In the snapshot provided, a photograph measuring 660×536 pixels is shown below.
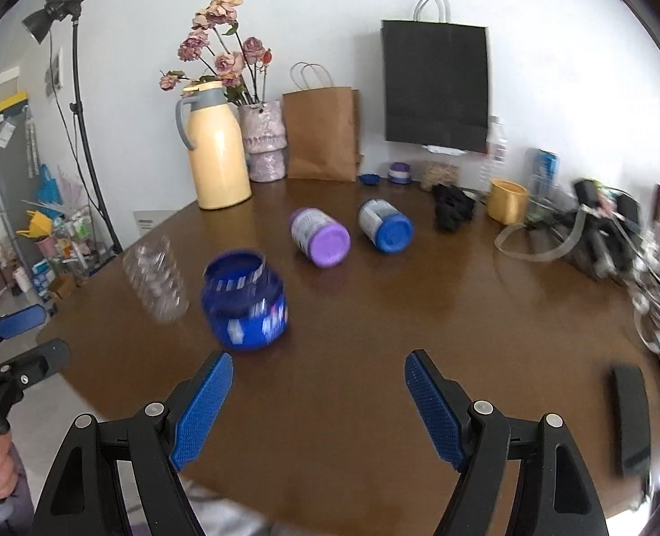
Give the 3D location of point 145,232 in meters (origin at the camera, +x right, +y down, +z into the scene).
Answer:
(-0.964, -0.196, 1.201)

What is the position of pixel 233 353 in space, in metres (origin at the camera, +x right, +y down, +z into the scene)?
(-0.101, 0.089, 0.264)

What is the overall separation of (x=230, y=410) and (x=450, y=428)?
0.677 ft

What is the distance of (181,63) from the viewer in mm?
664

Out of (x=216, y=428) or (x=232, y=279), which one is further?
(x=232, y=279)

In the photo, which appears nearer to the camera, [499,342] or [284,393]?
[284,393]

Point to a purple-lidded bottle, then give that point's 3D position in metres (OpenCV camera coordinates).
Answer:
(321, 237), at (-0.011, -0.039, 0.358)

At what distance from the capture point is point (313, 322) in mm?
299

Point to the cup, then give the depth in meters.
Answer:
[158, 284], 0.272 meters

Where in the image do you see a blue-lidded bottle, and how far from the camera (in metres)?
(386, 226), 0.379 metres

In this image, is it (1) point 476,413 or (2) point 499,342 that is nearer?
(1) point 476,413

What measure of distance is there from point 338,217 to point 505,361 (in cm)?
38.6

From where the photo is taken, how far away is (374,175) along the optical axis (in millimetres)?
699

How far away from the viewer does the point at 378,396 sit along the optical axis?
0.724 ft

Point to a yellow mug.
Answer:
[506,199]

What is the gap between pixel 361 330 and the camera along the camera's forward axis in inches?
11.32

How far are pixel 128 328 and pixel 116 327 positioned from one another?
24mm

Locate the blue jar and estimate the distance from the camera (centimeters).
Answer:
(245, 307), 24.0 centimeters

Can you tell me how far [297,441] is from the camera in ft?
0.618

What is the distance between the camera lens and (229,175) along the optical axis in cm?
58.4

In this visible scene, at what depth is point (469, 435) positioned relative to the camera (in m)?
0.061

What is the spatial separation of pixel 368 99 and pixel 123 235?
4.898 ft

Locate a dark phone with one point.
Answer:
[632,418]
